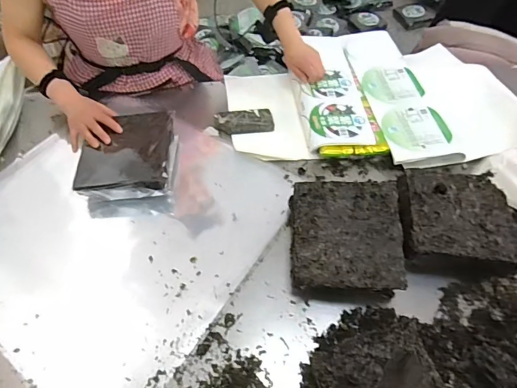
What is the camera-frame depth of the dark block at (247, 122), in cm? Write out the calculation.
Edge pixels: (213, 126), (274, 121)
Actual span parallel to the image plane: about 14.8 cm
Span in pixels = sqrt((274 - 213)^2 + (126 - 121)^2) = 61 px
Focal length: about 390 px
Distance = focal length * actual span / span in pixels = 390 * 14.8 / 61 = 94.6 cm
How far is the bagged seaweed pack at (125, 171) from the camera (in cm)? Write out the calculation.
Edge pixels: (76, 168), (176, 168)
Actual span parallel to the image plane: about 21.6 cm
Span in pixels = 176 - 76 = 100 px
Distance = focal length * actual span / span in pixels = 390 * 21.6 / 100 = 84.2 cm
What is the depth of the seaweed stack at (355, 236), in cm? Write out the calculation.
Edge pixels: (291, 236), (403, 236)
Actual span parallel to the image plane: about 20.3 cm
Span in pixels = 403 - 291 = 112 px
Distance = focal length * actual span / span in pixels = 390 * 20.3 / 112 = 70.7 cm
